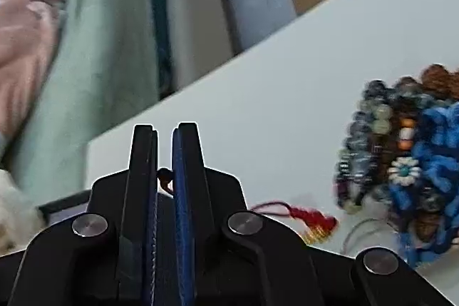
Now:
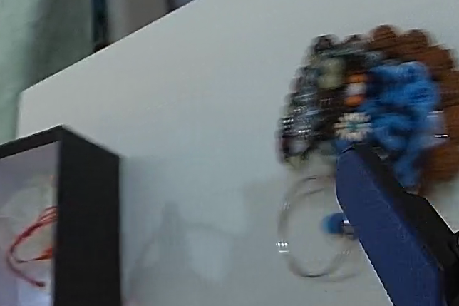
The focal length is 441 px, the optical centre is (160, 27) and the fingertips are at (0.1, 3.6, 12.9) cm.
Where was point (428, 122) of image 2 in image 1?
out of view
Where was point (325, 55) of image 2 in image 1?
[378, 100]
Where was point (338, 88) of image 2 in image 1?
[390, 133]
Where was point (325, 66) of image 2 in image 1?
[377, 112]
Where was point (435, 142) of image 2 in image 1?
out of view
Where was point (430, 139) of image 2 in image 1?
out of view
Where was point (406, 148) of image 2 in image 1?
[456, 190]
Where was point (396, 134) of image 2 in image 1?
[446, 176]
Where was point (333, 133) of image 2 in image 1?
[387, 178]
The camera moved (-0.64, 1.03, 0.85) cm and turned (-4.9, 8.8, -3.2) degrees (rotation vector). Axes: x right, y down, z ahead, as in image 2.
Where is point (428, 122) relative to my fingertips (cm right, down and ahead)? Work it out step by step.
In image 1: out of view, so can't triangulate
Depth ~ 16.2 cm
Right of the camera ~ 11.6 cm
Down from the camera ~ 4.1 cm
Offset = (right, down, depth) - fingertips = (11.6, 4.1, 16.2) - (0.1, 3.6, 12.9) = (11.5, 0.5, 3.3) cm
Would the fingertips close on that exact spot? no
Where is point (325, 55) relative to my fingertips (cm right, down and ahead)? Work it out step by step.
In image 1: (378, 100)
Lens distortion: too large to triangulate
Depth ~ 20.4 cm
Right of the camera ~ 8.1 cm
Down from the camera ~ 1.4 cm
Offset = (right, down, depth) - fingertips = (8.1, 1.4, 20.4) - (0.1, 3.6, 12.9) = (8.0, -2.2, 7.5) cm
Would the fingertips close on that exact spot? no
